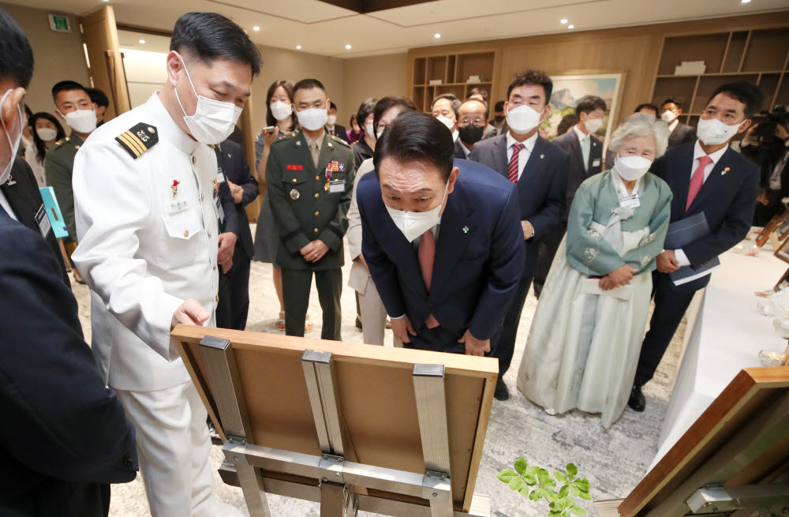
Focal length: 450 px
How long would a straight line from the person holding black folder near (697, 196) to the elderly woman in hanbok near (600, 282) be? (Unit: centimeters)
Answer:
Approximately 65.5 centimeters.
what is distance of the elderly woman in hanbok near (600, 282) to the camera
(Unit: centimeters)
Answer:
Approximately 219.0 centimeters.
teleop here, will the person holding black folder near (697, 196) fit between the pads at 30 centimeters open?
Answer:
Nope.
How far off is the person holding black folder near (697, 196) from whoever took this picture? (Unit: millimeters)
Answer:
Approximately 2239 millimeters.
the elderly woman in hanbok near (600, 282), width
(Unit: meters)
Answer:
Approximately 0.507 meters.
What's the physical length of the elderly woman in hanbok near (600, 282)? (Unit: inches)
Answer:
Approximately 59.5 inches.
